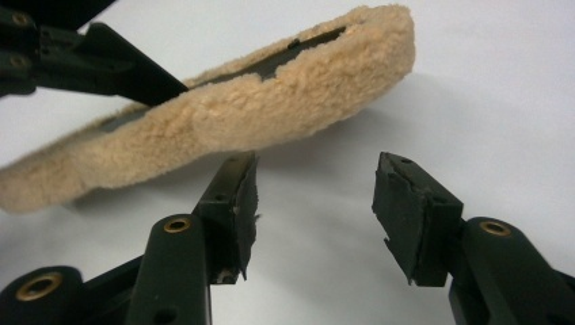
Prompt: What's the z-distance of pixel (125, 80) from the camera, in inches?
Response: 6.4 in

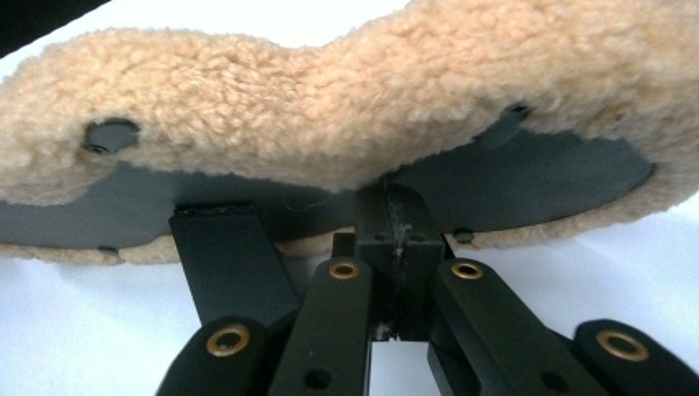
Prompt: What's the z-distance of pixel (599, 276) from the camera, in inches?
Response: 6.0 in

